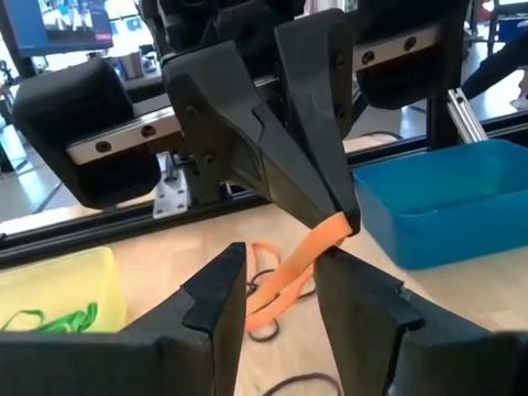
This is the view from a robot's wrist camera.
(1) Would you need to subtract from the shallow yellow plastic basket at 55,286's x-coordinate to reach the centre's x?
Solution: no
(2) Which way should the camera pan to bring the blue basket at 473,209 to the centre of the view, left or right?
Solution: right
